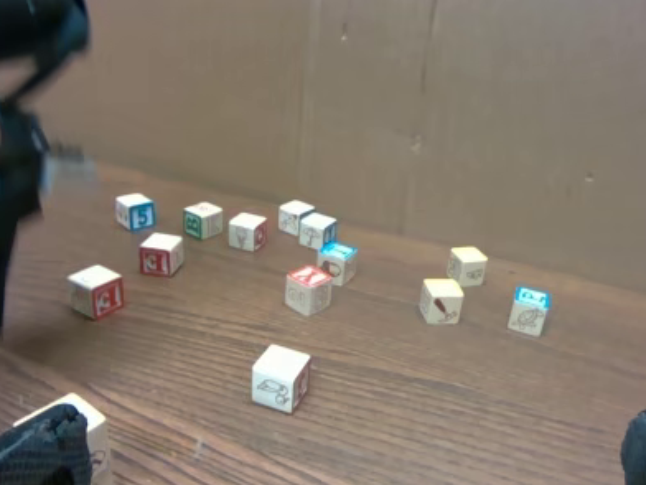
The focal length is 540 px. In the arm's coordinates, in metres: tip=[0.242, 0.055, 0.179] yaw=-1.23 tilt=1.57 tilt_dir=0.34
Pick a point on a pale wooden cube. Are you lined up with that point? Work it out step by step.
Pale wooden cube: pixel (284, 365)
Going straight down, the gripper lands: below the image
Offset right in the image: about -0.039 m
Offset up in the image: about 0.219 m
Image right, in the arm's axes = (cos(yaw), sin(yaw)) = (cos(-1.23), sin(-1.23)) = (0.334, -0.942)
Image up, in the arm's axes = (-sin(yaw), cos(yaw)) = (0.942, 0.334)
Move = offset right * image right + offset up * image up = -0.039 * (0.334, -0.942) + 0.219 * (0.942, 0.334) = (0.193, 0.110) m
New position = tip + move = (0.242, 0.055) + (0.193, 0.110) = (0.435, 0.165) m
Length of the move = sqrt(0.193^2 + 0.110^2) = 0.222 m
Lined up (within 0.02 m)? 0.222 >= 0.02, so no
